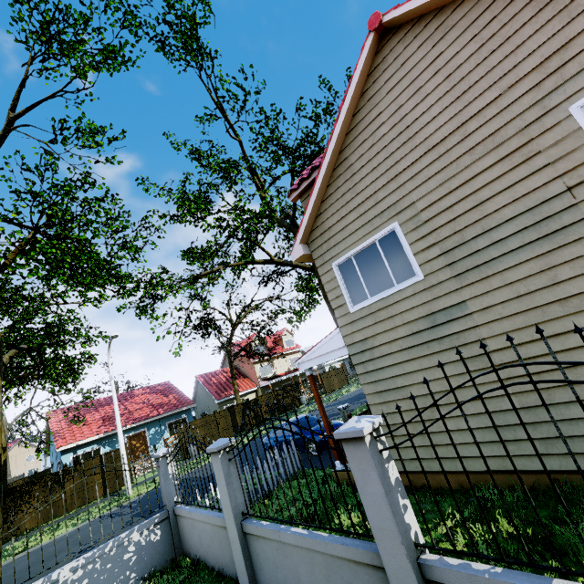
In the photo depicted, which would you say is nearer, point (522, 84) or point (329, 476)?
point (522, 84)

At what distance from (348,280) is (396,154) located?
3.03m

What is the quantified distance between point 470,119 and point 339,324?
503 centimetres

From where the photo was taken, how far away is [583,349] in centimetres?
443

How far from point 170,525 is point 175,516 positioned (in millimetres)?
202

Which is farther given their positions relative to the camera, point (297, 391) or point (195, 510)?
point (297, 391)

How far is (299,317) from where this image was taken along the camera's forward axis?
2550 centimetres

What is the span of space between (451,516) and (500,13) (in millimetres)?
8496

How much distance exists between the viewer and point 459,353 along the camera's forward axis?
102 inches

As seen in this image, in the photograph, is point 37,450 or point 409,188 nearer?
point 409,188

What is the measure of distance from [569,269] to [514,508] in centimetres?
386

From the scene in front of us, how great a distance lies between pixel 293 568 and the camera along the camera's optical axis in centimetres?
422

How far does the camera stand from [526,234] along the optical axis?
15.9 feet

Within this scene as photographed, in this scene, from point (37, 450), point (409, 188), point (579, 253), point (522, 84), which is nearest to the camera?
point (579, 253)

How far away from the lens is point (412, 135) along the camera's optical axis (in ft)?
20.0

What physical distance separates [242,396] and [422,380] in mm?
29411

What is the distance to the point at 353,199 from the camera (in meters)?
7.18

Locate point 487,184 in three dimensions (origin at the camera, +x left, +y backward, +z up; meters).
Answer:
(-3.49, -5.21, 1.91)

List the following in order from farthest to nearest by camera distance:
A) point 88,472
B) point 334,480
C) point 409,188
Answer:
point 88,472
point 334,480
point 409,188

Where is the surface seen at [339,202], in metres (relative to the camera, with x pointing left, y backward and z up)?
(-1.23, -7.47, 2.30)

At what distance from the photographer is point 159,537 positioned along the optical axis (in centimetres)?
698

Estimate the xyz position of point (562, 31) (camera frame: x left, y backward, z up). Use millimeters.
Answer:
(-4115, -4441, 3963)

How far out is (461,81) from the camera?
17.8 ft
